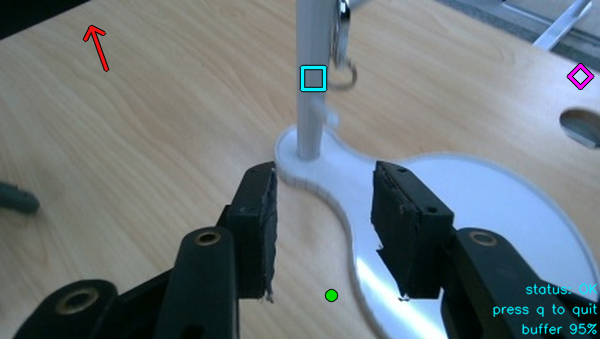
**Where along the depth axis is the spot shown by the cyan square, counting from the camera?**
18.9 cm

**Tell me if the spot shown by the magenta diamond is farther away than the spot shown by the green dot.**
yes

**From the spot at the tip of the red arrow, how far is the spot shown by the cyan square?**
34.5 cm

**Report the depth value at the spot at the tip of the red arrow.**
37.6 cm

